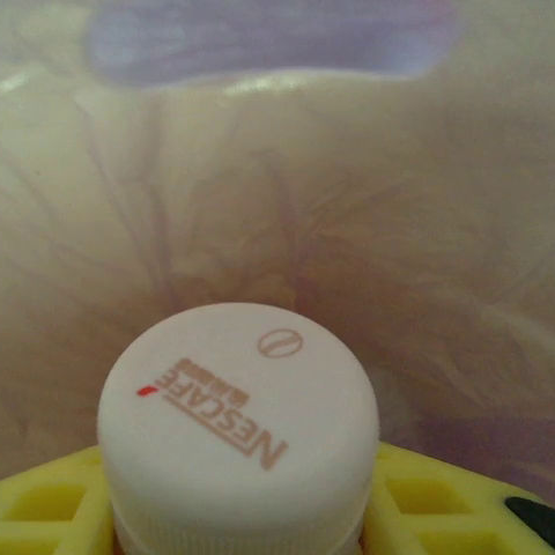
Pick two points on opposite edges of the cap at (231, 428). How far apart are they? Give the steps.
True size ≈ 3.9 cm
Endpoints: (98, 428), (377, 428)
Size in pixels = 377 - 98 = 279 px
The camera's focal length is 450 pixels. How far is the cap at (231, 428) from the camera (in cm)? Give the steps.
Depth = focal length × true size / size in pixels = 450 × 3.9 / 279 = 6.3 cm
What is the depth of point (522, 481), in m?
0.205
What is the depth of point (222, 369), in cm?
6.7
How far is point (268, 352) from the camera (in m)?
0.069
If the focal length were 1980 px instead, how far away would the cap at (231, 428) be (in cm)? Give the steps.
Depth = focal length × true size / size in pixels = 1980 × 3.9 / 279 = 27.7 cm
